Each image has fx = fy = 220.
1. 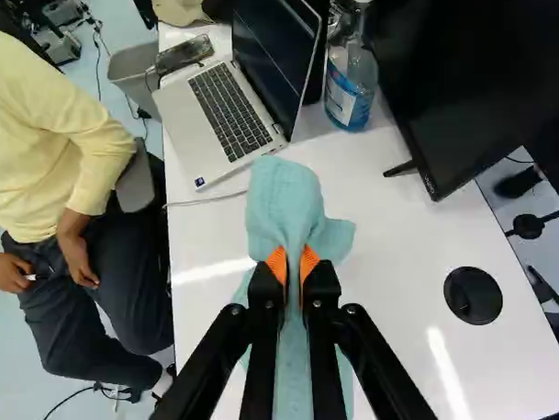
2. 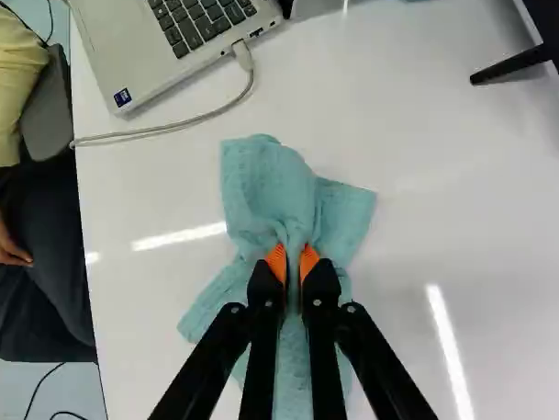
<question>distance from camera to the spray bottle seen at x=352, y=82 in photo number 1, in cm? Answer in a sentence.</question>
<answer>The depth of the spray bottle seen at x=352, y=82 in photo number 1 is 36.6 centimetres.</answer>
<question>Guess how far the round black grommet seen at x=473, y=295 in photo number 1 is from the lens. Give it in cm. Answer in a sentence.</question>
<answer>Measured from the camera, the round black grommet seen at x=473, y=295 in photo number 1 is 33.0 centimetres away.</answer>
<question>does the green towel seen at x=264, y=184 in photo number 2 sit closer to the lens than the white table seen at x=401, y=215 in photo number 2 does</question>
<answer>Yep</answer>
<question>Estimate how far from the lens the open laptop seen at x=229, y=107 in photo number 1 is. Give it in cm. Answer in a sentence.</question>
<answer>The open laptop seen at x=229, y=107 in photo number 1 appears at a camera distance of 51.4 centimetres.</answer>
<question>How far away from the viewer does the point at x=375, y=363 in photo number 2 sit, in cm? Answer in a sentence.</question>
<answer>The depth of the point at x=375, y=363 in photo number 2 is 9.2 centimetres.</answer>
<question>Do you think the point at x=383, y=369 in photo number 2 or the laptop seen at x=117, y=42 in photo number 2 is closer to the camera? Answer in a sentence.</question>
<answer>The point at x=383, y=369 in photo number 2 and the laptop seen at x=117, y=42 in photo number 2 differ in depth, and the closer of them is the point at x=383, y=369 in photo number 2.</answer>
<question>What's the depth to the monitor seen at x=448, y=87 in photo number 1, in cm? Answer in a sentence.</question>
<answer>The z-distance from the camera to the monitor seen at x=448, y=87 in photo number 1 is 26.8 centimetres.</answer>
